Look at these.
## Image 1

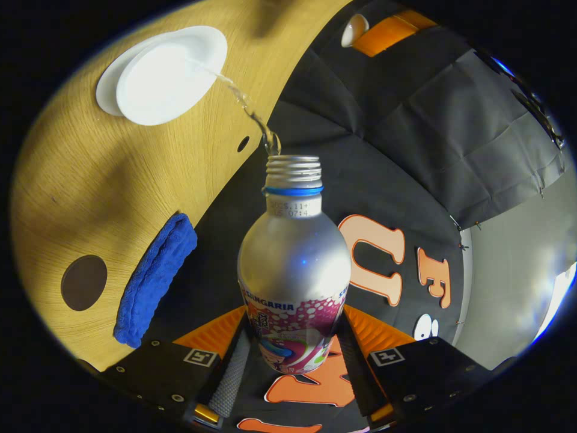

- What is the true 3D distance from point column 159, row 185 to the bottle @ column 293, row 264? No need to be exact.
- The bottle @ column 293, row 264 lies at a distance from point column 159, row 185 of about 25cm.
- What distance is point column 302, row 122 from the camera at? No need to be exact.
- The camera sees point column 302, row 122 at a depth of 63cm.
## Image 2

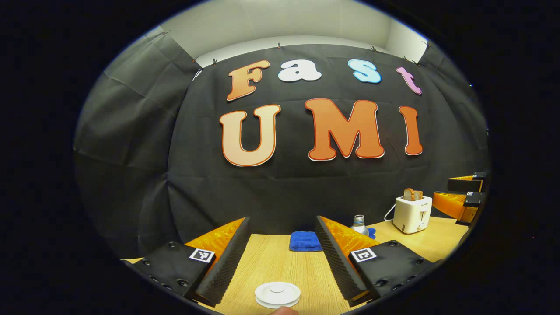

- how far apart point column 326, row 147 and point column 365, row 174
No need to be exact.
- As the crow flies, point column 326, row 147 to point column 365, row 174 is 23cm.
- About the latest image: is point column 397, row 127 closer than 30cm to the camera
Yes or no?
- No
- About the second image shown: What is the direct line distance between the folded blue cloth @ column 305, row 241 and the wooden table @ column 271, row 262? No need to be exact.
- Going straight from the folded blue cloth @ column 305, row 241 to the wooden table @ column 271, row 262 covers 18cm.
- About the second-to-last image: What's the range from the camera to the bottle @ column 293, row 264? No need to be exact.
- Measured from the camera, the bottle @ column 293, row 264 is 8cm away.
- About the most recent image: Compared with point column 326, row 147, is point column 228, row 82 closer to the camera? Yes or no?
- No
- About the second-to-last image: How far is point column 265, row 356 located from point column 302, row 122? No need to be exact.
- The estimated distance from point column 302, row 122 to point column 265, row 356 is 73cm.
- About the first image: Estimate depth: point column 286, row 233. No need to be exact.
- The image puts point column 286, row 233 at a depth of 9cm.
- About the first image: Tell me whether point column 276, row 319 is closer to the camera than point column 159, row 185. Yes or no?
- Yes
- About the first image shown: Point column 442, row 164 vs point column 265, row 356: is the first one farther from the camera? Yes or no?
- Yes
